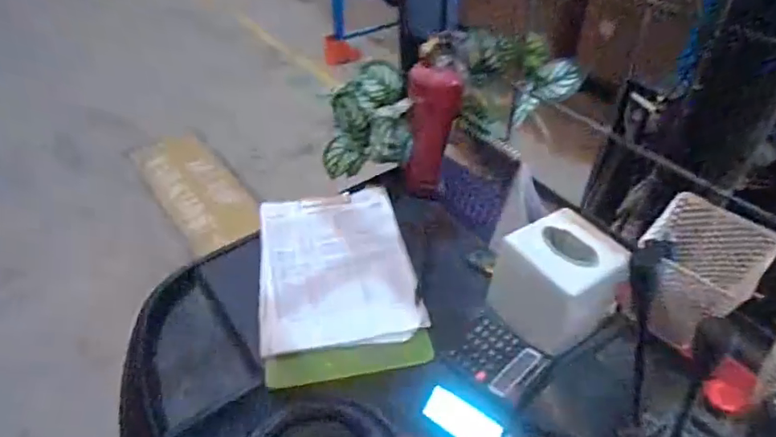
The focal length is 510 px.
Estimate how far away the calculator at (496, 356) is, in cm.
67.7
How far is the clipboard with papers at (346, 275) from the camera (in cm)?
78.5
